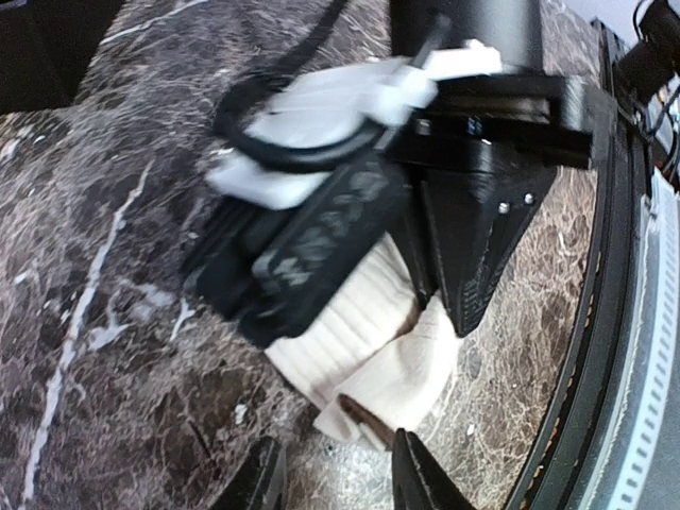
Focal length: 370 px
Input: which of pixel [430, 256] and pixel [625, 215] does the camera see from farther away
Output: pixel [625, 215]
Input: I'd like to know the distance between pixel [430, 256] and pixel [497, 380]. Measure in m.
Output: 0.080 metres
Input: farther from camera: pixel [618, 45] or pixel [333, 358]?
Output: pixel [618, 45]
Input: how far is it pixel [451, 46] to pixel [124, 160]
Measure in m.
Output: 0.155 metres
